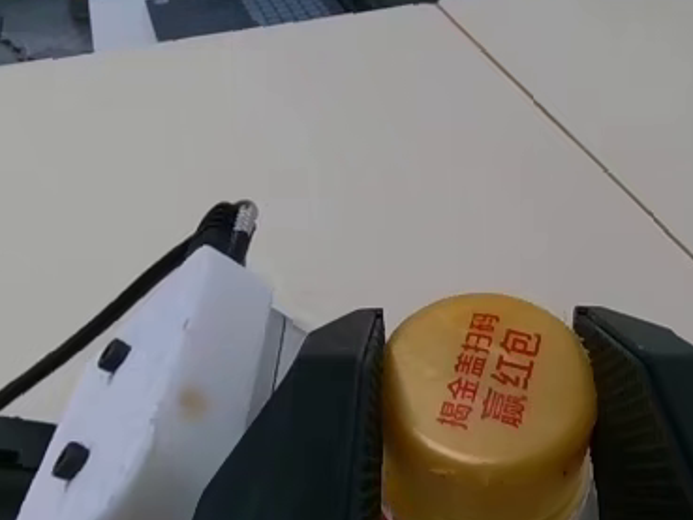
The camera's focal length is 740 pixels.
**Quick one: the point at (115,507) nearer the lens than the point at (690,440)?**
no

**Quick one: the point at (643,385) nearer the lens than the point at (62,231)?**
yes

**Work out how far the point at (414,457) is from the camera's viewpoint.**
Looks like 0.083 metres.

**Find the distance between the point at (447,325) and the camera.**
It's 0.094 metres away.

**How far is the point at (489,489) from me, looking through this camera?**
Estimated at 0.079 metres.

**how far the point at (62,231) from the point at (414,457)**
I'd say 0.358 metres.

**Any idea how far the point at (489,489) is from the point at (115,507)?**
They're about 0.047 metres apart.

